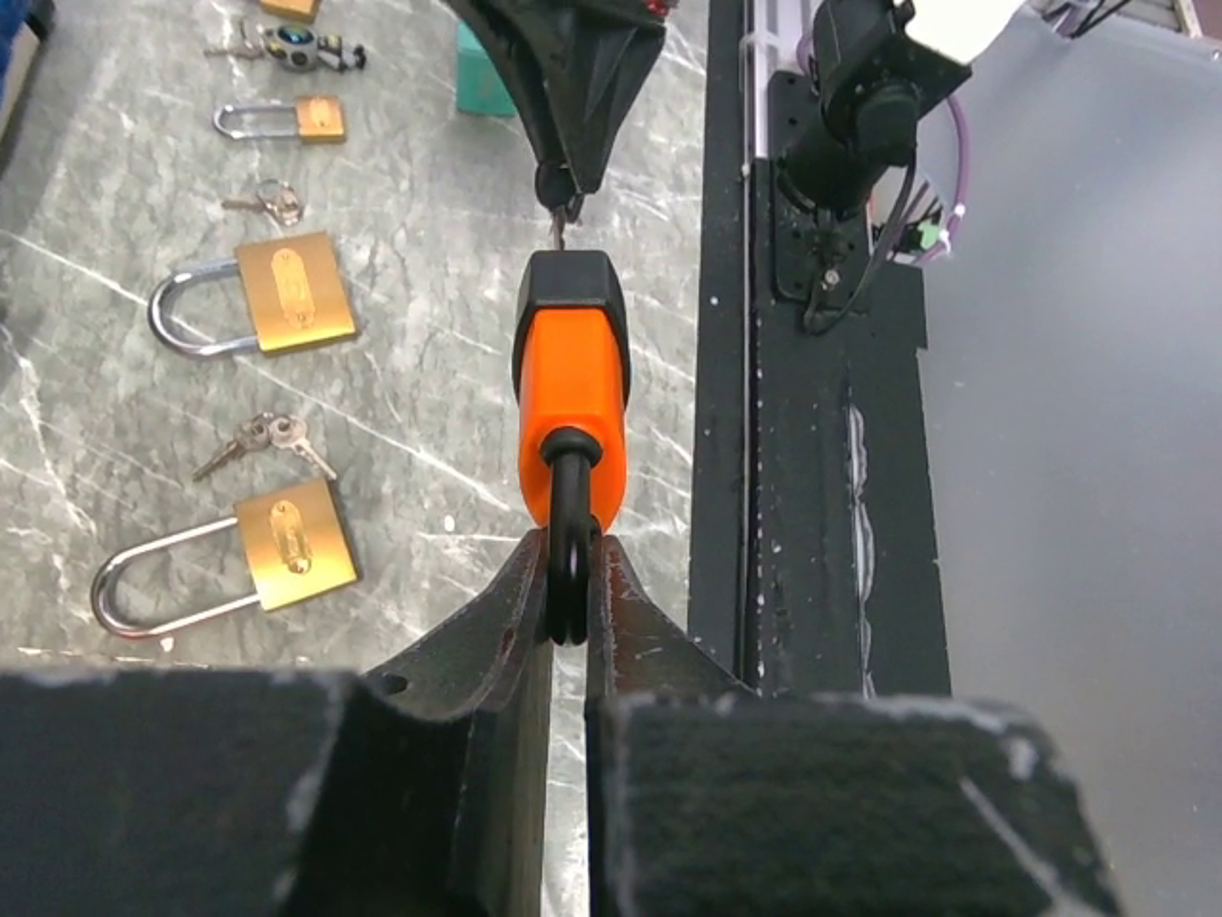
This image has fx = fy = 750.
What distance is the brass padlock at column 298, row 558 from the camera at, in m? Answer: Around 0.360 m
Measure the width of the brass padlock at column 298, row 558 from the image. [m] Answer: Around 0.046 m
